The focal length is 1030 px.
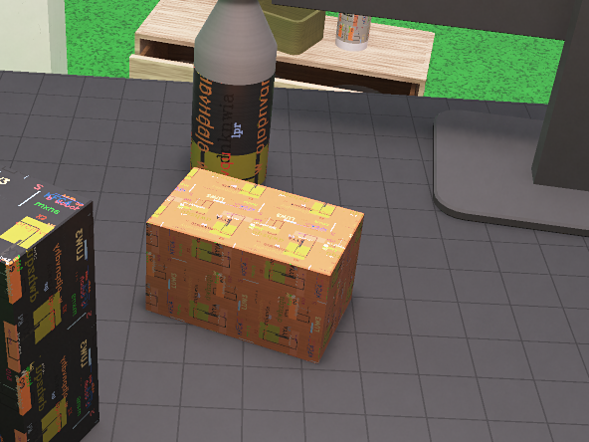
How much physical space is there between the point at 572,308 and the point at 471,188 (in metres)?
0.14

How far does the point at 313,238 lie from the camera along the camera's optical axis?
0.66 meters

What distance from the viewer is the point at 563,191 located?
85.0 centimetres

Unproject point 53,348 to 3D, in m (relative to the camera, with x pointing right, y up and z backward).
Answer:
(-0.126, -0.067, -0.532)

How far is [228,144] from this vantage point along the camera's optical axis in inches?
30.38

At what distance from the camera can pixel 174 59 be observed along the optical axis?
1986 millimetres

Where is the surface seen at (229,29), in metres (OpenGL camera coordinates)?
(-0.046, 0.136, -0.729)

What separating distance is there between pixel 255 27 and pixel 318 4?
10.0 cm

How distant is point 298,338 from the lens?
662 millimetres

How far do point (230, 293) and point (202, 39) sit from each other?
7.76 inches

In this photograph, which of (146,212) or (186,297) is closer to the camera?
(186,297)

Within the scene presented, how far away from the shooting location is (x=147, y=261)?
67.2 cm

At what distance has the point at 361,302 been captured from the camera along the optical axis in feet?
2.38

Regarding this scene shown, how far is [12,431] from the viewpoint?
539 millimetres

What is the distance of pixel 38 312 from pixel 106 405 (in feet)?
0.44
